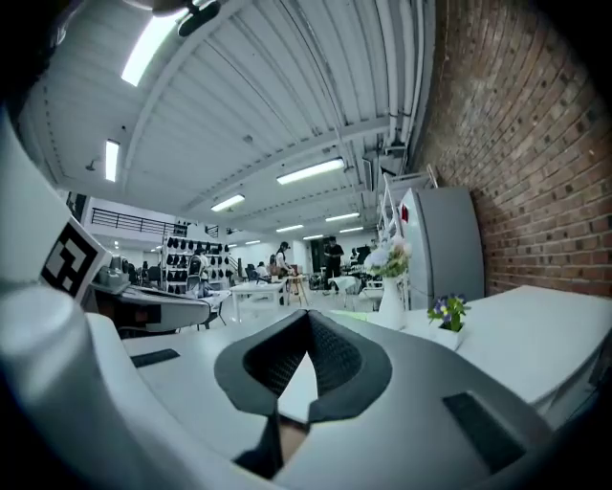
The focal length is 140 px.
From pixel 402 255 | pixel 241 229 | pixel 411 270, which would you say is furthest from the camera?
pixel 241 229

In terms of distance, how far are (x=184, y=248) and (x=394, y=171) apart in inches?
204.40

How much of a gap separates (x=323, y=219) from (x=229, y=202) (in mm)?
2684

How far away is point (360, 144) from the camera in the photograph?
211.8 centimetres

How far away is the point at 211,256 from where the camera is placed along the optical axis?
3929 millimetres

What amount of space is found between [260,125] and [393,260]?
2272mm

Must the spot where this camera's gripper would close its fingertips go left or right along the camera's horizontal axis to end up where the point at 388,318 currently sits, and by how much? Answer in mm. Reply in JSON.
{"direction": "right", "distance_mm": 315}

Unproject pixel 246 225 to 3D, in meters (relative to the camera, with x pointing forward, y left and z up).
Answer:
(4.437, 1.977, 0.508)

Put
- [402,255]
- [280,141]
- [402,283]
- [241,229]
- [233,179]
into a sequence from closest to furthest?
[402,255]
[402,283]
[280,141]
[233,179]
[241,229]

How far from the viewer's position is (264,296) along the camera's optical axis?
1.950 meters

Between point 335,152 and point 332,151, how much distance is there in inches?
2.47

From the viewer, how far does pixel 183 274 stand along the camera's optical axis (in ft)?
9.876

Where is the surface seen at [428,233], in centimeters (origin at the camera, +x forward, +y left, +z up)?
(91.3, -92.5, 6.2)

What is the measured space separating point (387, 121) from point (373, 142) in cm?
54.7

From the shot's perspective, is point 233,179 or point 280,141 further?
point 233,179

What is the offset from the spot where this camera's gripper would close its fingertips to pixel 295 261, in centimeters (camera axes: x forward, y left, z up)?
(439.2, 35.8, -59.6)

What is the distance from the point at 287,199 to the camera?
162.33 inches

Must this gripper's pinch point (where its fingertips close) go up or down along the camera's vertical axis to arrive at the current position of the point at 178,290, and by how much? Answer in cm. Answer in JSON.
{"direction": "down", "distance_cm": 118.9}

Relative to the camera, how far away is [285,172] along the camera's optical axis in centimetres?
282.0

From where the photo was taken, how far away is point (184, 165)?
2037mm

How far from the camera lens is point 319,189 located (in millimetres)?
3637

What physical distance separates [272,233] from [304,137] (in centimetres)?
320.6

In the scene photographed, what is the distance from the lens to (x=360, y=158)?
2.465 meters

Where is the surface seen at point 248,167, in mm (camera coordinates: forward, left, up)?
(2489, 1140, 1404)

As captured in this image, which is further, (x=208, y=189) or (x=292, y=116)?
(x=208, y=189)

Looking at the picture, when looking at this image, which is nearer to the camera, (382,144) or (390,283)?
(390,283)

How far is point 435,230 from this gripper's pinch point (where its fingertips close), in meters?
1.266
